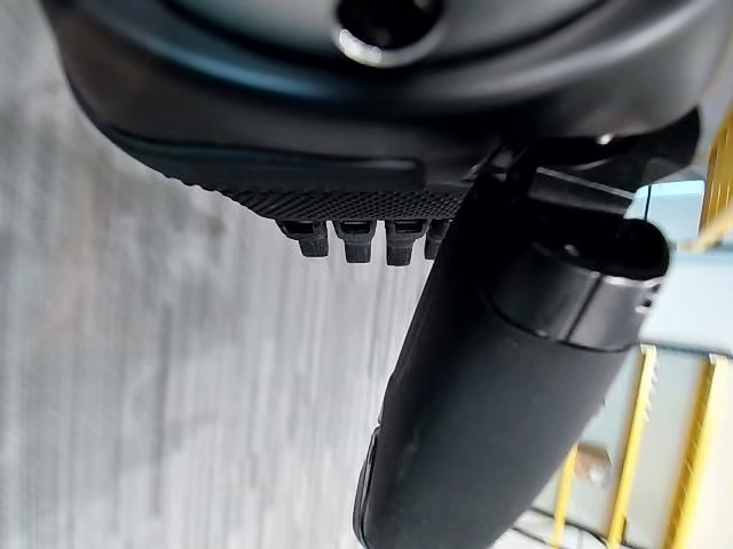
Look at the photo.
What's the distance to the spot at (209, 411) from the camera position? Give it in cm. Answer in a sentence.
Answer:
The estimated depth of the spot at (209, 411) from the camera is 70.8 cm.
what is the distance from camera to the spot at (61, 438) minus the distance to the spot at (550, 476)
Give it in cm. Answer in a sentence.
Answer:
The difference in camera distance, the spot at (61, 438) minus the spot at (550, 476), is 43.7 cm.
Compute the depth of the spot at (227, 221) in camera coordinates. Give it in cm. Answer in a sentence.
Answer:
Relative to the camera, the spot at (227, 221) sits at a depth of 68.5 cm.
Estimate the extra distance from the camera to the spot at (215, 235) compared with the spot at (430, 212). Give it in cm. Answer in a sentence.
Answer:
How much farther the spot at (215, 235) is than the spot at (430, 212) from the camera: 57.4 cm.
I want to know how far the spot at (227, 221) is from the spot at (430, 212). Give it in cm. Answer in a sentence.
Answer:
The straight-line distance between the spot at (227, 221) and the spot at (430, 212) is 67.9 cm.
